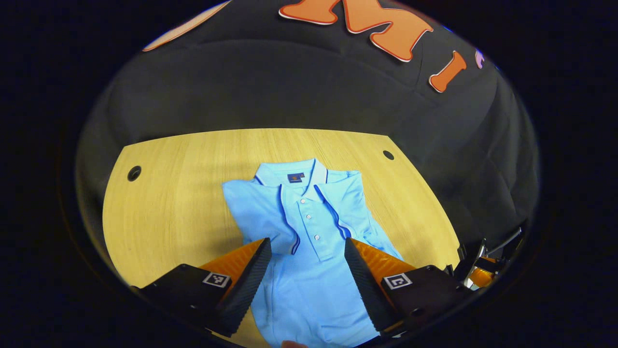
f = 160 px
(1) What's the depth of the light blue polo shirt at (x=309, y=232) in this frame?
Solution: 27.3 centimeters
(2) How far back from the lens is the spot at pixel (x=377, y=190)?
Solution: 40.0 centimeters
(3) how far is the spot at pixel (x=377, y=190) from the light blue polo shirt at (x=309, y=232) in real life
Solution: 24.1 centimeters
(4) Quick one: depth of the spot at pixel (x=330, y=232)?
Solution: 28.4 centimeters
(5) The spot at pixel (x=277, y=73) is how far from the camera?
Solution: 27.2 centimeters
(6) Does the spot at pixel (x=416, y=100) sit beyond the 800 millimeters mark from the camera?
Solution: No
